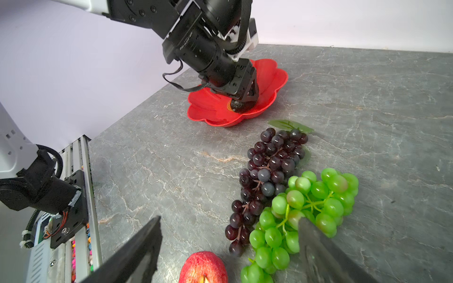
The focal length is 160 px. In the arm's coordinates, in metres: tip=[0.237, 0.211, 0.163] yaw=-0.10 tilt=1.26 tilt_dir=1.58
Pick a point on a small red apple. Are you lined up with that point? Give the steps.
Small red apple: pixel (203, 267)
Spot straight below the gripper: (259, 260)
Gap right in the image ~ -0.062 m
Gap up in the image ~ -0.004 m
Image right, in the arm's axes = (cos(yaw), sin(yaw)) = (cos(-0.10), sin(-0.10)) = (0.995, -0.100)
Image up, in the arm's axes = (-sin(yaw), cos(yaw)) = (0.100, 0.995)
Move = gap right * image right + gap up * image up = -0.062 * (0.995, -0.100) + (-0.004) * (0.100, 0.995) = (-0.062, 0.002) m
Target = tip + move = (0.237, 0.211) + (-0.062, 0.002) = (0.175, 0.213) m
Length of the move = sqrt((-0.062)**2 + 0.002**2) = 0.062 m
Lined up (within 0.02 m)? 0.062 >= 0.02, so no
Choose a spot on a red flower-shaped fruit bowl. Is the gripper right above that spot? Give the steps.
Red flower-shaped fruit bowl: pixel (208, 109)
Spot straight below the gripper: (259, 260)
Gap right in the image ~ -0.095 m
Gap up in the image ~ 0.319 m
Image right, in the arm's axes = (cos(yaw), sin(yaw)) = (cos(-0.10), sin(-0.10)) = (0.995, -0.100)
Image up, in the arm's axes = (-sin(yaw), cos(yaw)) = (0.100, 0.995)
Move = gap right * image right + gap up * image up = -0.095 * (0.995, -0.100) + 0.319 * (0.100, 0.995) = (-0.063, 0.327) m
Target = tip + move = (0.237, 0.211) + (-0.063, 0.327) = (0.174, 0.538) m
Length of the move = sqrt((-0.063)**2 + 0.327**2) = 0.333 m
Lined up (within 0.02 m)? 0.333 >= 0.02, so no
